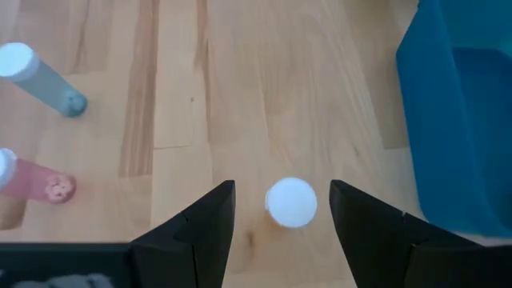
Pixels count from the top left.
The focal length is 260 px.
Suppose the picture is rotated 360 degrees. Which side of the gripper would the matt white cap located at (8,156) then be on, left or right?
left
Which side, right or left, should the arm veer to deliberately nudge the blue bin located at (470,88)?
right
